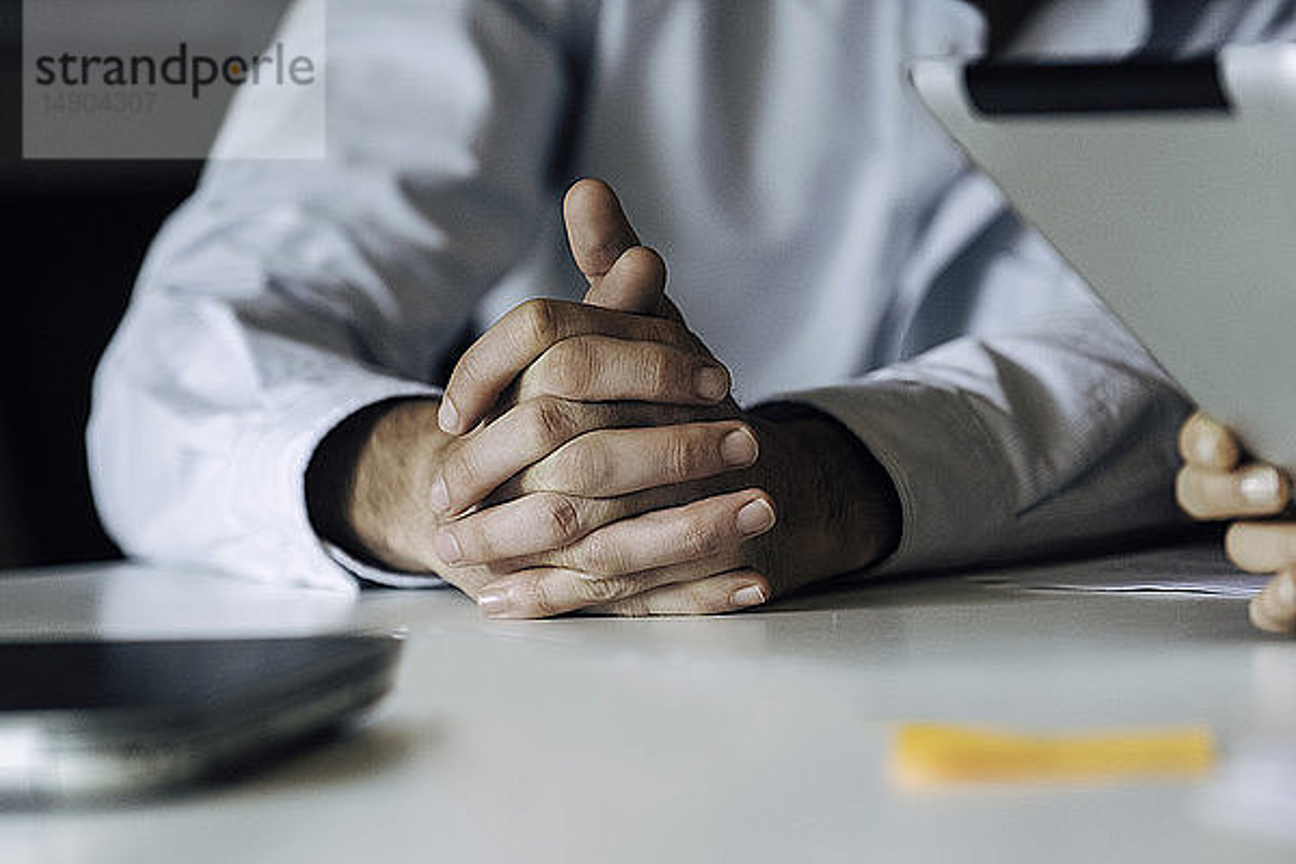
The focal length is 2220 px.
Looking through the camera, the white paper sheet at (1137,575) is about 38.0 inches away.
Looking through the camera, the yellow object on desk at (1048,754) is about 25.2 inches away.
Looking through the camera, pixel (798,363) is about 52.9 inches away.
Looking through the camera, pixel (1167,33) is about 53.3 inches away.
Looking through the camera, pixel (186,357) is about 45.0 inches away.
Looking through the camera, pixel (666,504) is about 35.5 inches away.
